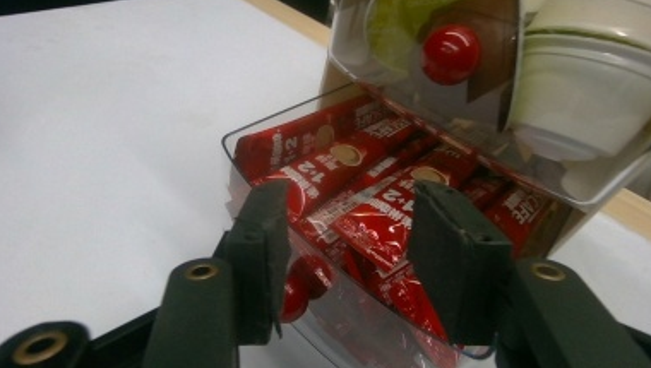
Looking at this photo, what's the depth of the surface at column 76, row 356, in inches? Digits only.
2.0
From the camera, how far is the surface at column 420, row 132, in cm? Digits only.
20.7
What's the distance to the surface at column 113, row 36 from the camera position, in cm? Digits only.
34.3
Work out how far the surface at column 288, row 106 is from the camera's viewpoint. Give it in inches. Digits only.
12.5
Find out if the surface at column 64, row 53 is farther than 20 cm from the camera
Yep.
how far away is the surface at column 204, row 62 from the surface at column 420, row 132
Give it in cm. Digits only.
22.8
